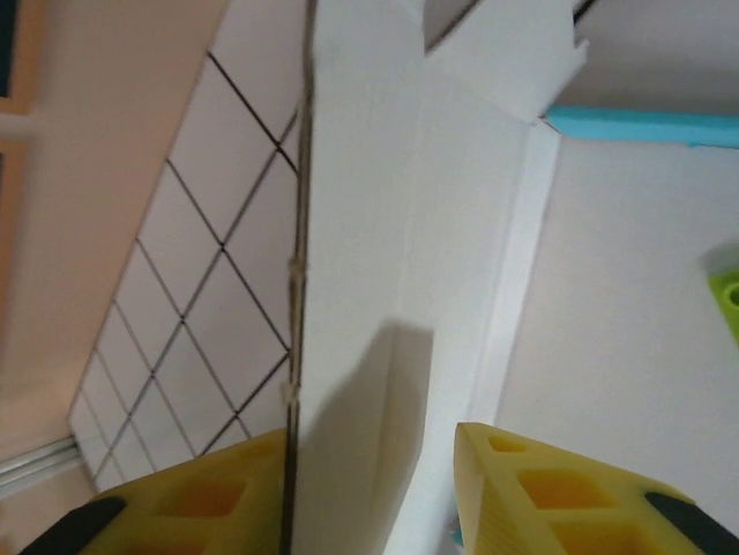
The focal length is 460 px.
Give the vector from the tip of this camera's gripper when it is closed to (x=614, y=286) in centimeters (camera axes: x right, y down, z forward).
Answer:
(9.9, -3.3, 9.4)

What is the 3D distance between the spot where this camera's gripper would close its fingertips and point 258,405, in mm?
289

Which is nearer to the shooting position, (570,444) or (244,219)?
(570,444)

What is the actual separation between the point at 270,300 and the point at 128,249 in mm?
209

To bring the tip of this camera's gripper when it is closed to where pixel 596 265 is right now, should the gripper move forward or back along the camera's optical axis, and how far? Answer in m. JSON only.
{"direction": "forward", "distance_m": 0.097}

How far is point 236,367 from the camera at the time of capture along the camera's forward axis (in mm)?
369

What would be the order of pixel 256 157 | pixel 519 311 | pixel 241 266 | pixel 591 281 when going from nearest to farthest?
pixel 591 281 → pixel 519 311 → pixel 256 157 → pixel 241 266

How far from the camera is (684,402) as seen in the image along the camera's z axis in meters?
0.179

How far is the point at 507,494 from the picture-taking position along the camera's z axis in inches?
2.52

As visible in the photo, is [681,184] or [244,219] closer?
[681,184]

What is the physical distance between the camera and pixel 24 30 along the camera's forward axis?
0.822 ft

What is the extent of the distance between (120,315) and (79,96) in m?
0.262

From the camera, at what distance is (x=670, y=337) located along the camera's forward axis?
0.178 m

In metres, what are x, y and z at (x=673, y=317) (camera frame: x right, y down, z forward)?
(0.119, 0.014, 0.176)

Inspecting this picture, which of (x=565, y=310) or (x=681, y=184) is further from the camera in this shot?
(x=565, y=310)

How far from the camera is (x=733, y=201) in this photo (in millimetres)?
159

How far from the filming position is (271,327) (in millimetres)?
332

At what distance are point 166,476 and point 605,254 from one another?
17.9cm

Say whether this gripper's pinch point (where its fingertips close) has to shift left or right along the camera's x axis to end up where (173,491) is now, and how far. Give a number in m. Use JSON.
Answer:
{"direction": "left", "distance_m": 0.032}

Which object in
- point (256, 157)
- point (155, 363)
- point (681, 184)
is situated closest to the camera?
point (681, 184)

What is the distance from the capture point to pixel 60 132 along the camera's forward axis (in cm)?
30.9

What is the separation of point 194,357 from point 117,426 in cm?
23.5

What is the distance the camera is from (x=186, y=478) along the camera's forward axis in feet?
0.233

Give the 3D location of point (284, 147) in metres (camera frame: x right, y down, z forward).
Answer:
(-0.054, -0.087, 0.293)

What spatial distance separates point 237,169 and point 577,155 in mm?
230

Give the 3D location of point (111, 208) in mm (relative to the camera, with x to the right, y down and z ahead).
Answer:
(-222, -63, 391)

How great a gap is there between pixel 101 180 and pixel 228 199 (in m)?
0.113
